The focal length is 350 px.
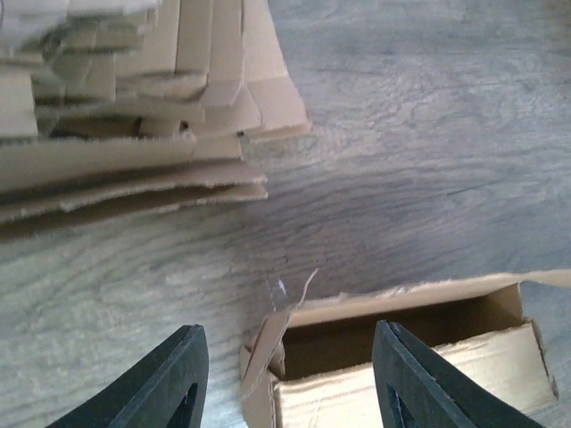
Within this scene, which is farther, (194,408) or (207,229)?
(207,229)

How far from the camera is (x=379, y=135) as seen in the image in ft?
1.085

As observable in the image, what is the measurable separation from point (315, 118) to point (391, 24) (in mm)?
152

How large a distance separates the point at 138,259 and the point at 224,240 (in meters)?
0.062

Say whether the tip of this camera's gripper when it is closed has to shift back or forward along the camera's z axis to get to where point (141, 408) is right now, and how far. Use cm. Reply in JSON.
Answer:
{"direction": "back", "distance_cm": 3.9}

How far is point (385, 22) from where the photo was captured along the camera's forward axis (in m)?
0.364

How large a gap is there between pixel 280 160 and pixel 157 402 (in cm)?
24.6

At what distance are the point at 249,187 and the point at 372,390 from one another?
142 millimetres

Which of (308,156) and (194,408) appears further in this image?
(308,156)

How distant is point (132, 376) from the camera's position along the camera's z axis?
0.064 m

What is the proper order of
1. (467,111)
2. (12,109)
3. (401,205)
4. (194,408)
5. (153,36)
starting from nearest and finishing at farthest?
(194,408)
(12,109)
(153,36)
(401,205)
(467,111)

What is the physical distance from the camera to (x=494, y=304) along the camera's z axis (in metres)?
0.247

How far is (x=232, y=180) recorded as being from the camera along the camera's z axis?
21.8 cm

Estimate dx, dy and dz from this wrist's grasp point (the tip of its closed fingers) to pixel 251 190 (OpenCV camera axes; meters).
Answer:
(-0.026, -0.053, 0.140)

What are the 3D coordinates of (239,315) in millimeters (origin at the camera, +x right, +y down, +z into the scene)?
(-37, 72, 258)

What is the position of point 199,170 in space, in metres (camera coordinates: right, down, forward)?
(-0.062, -0.032, 0.241)

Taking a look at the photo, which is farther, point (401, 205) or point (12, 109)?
point (401, 205)

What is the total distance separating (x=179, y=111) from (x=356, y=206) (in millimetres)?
163

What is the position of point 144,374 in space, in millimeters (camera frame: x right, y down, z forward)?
(-27, 29, 65)

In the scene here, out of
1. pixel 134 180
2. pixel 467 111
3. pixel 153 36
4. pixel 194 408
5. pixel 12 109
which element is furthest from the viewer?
pixel 467 111

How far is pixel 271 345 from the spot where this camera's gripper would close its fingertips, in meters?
0.082

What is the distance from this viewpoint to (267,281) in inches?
10.61

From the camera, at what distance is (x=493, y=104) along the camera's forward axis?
38.7 cm

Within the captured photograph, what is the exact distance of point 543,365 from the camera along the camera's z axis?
0.217 metres

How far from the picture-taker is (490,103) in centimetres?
38.5

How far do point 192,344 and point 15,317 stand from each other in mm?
204

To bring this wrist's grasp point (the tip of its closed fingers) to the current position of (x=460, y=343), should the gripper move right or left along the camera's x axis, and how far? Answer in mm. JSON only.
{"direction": "right", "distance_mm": 100}
